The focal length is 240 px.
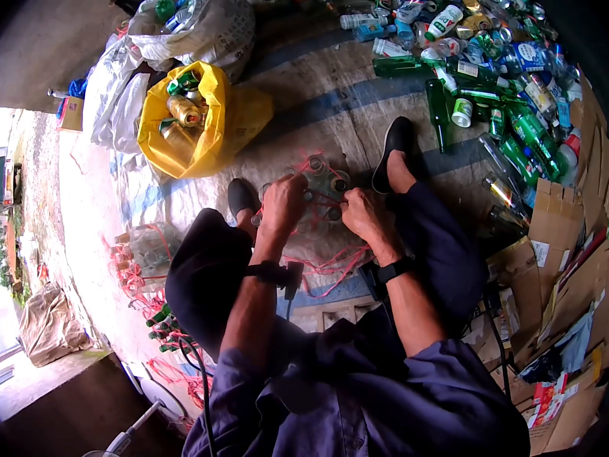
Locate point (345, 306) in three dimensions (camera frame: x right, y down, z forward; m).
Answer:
(0.136, 0.260, 0.748)

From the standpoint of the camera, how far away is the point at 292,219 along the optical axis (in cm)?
42.6

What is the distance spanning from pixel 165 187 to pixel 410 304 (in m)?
0.952

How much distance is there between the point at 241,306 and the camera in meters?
0.344

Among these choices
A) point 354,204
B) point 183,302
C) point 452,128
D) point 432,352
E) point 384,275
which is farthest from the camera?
point 452,128

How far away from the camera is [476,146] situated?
2.044 ft

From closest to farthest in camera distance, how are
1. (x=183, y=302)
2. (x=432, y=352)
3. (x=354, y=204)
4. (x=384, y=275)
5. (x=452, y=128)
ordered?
(x=432, y=352)
(x=183, y=302)
(x=384, y=275)
(x=354, y=204)
(x=452, y=128)

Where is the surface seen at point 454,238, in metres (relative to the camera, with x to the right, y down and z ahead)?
(0.254, 0.016, 0.341)

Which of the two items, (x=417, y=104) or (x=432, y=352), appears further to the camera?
(x=417, y=104)

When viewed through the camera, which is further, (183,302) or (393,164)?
(393,164)

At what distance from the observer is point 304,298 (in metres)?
0.805

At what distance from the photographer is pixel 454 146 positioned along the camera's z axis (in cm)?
65.5

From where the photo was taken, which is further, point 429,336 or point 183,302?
point 183,302

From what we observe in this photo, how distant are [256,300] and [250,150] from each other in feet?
1.923

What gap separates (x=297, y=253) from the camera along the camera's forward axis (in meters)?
0.773

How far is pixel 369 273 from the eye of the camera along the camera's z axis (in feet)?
1.255

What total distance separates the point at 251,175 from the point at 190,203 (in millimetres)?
287

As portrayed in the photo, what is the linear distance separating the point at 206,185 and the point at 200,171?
0.242 meters

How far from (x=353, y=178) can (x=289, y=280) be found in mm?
468

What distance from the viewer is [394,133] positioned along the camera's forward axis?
0.626m

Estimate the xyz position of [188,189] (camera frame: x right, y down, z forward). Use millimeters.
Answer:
(-456, -155, 837)

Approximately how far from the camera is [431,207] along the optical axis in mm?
428

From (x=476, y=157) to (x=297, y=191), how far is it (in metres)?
0.667
